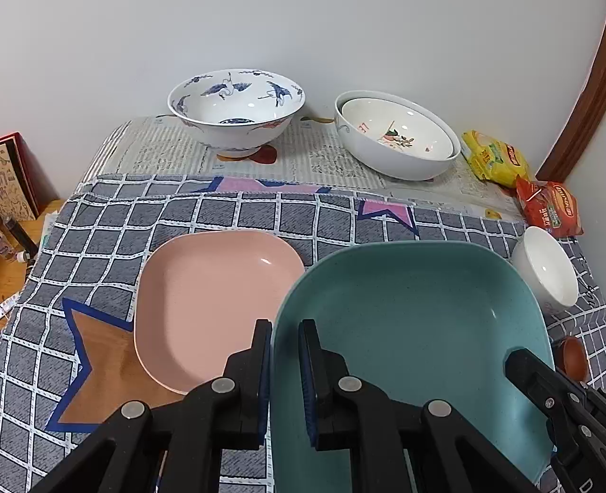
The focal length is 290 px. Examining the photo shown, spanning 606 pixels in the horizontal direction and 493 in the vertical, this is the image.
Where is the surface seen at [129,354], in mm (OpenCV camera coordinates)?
(-142, 88, 197)

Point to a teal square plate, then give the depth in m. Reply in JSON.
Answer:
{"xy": [411, 332], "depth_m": 0.136}

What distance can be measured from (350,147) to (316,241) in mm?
152

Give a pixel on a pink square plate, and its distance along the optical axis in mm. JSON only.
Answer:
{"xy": [211, 299], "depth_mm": 242}

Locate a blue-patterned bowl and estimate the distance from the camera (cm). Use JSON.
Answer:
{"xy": [236, 106], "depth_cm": 41.1}

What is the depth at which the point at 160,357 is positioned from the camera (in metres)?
0.195

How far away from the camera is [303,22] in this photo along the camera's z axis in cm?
34.5

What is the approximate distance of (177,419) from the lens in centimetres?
5.9

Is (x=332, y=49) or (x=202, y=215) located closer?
(x=202, y=215)

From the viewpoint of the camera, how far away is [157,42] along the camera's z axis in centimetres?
33.2

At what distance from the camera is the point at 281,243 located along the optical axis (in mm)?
260

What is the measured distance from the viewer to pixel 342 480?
95mm

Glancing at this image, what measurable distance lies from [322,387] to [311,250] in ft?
0.738

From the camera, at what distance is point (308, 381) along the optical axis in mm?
81

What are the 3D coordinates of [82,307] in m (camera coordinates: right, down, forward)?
(-0.193, 0.053, 0.200)

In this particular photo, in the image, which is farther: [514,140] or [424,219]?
[514,140]

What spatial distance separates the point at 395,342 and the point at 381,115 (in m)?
0.423

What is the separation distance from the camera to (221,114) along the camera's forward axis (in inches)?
15.92

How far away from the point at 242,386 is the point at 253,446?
0.062 ft

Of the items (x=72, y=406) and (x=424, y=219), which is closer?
(x=72, y=406)
